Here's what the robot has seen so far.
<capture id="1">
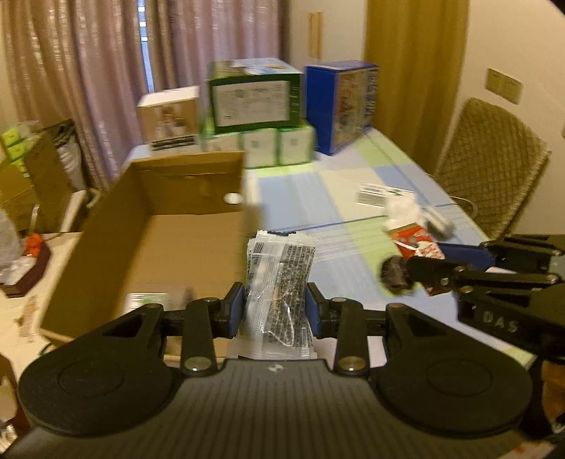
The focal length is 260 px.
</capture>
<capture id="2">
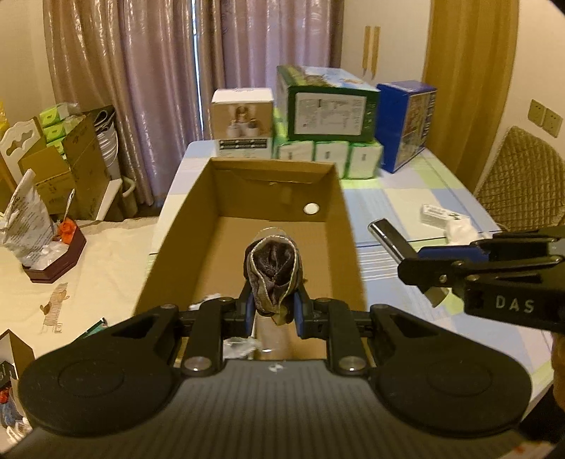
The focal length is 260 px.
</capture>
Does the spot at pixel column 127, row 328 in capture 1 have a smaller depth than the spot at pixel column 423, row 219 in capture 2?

Yes

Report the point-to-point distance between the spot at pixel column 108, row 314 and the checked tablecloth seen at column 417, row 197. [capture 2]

About 883mm

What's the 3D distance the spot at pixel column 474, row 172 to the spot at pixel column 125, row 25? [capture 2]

About 1992mm

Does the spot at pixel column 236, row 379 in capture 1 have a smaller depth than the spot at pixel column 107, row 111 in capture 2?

Yes

